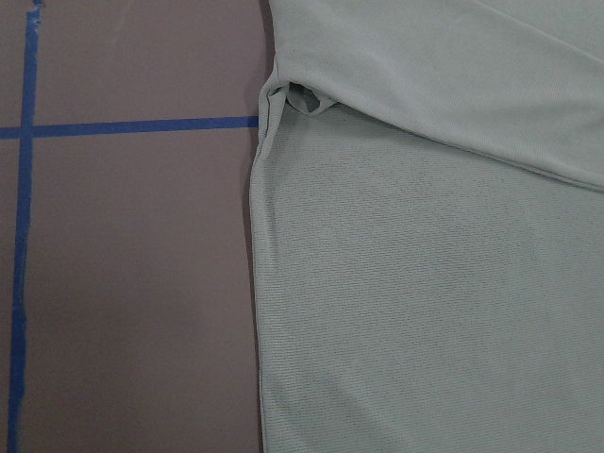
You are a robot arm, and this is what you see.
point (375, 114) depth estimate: 372mm
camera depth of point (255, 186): 353mm
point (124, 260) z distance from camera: 326mm
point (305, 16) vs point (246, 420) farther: point (305, 16)
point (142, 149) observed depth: 350mm
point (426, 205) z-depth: 368mm
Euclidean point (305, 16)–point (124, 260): 268mm
